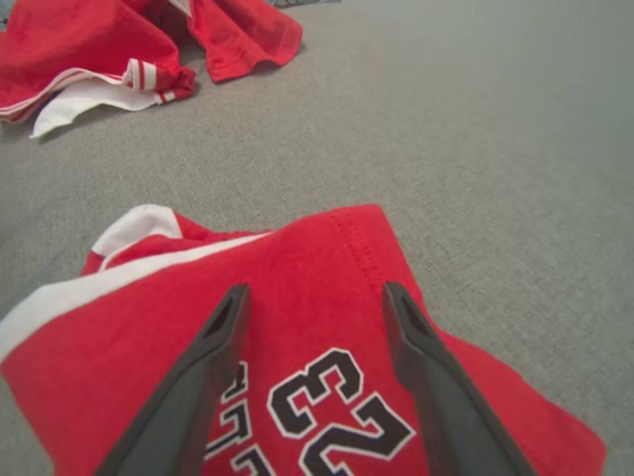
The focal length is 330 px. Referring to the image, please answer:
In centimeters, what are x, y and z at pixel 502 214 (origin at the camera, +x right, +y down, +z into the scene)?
(10.1, -1.3, 18.2)

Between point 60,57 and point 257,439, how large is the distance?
0.329 m

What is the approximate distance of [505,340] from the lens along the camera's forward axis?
13.6 cm

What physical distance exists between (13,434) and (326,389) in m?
0.155

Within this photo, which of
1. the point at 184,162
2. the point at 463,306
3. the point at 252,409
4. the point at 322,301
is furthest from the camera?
the point at 184,162

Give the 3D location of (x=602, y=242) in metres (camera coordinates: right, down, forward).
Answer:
(0.149, 0.002, 0.169)

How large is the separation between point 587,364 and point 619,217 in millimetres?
102

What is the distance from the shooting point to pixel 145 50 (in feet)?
0.877

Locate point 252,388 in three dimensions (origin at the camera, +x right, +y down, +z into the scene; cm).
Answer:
(-2.0, 4.7, 9.8)

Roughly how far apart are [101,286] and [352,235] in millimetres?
90

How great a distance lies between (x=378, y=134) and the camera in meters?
0.230

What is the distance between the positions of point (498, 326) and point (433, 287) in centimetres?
3.1

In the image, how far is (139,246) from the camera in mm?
127

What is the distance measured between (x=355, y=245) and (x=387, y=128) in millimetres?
136

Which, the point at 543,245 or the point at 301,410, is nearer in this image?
the point at 301,410

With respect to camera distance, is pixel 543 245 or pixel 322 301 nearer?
pixel 322 301

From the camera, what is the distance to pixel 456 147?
220 mm

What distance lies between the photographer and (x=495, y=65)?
312 millimetres

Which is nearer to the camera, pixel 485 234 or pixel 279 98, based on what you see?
pixel 485 234

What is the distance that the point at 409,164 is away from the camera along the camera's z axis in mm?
209

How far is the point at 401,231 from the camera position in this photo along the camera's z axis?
6.88 inches

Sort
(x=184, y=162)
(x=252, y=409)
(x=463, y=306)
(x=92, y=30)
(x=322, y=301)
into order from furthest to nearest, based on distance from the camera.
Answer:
1. (x=92, y=30)
2. (x=184, y=162)
3. (x=463, y=306)
4. (x=322, y=301)
5. (x=252, y=409)

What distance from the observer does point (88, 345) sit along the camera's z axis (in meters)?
0.094
